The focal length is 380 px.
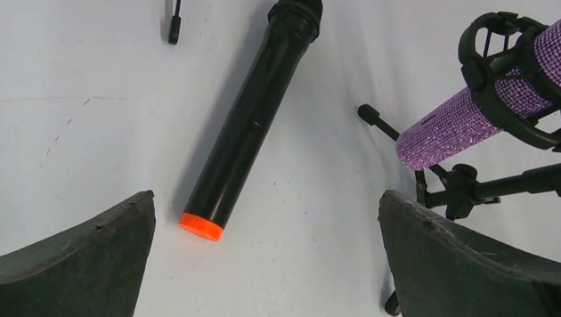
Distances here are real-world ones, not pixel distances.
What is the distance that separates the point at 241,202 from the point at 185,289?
0.08 metres

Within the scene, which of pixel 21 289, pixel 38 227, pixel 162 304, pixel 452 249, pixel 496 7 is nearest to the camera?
pixel 21 289

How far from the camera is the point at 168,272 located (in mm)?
278

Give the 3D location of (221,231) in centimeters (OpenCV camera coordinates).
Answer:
(-4.3, 5.2, 27.7)

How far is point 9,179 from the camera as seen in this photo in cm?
25.0

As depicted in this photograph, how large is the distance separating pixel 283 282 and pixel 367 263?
3.39 inches

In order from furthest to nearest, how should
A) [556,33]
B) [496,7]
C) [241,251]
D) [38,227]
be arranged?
[496,7] > [241,251] > [38,227] > [556,33]

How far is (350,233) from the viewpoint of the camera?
0.35 meters

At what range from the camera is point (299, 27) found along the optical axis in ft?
1.10

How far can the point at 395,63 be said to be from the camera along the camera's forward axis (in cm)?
43.5

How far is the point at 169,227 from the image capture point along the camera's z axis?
28.7 cm

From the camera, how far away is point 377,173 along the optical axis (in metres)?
0.38

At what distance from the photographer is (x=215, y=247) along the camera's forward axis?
298mm

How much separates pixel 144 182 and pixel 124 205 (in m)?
0.17

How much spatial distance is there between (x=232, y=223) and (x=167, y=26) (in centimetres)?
17.7

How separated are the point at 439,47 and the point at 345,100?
17.5cm

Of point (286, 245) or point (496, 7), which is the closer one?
point (286, 245)

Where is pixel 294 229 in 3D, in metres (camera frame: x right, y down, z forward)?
(0.012, 0.061, 0.330)

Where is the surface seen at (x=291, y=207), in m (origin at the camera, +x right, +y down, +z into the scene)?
(0.009, 0.043, 0.334)

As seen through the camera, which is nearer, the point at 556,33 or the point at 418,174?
the point at 556,33

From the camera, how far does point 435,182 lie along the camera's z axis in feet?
1.36

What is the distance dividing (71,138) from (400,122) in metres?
0.32

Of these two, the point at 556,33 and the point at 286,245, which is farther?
the point at 286,245
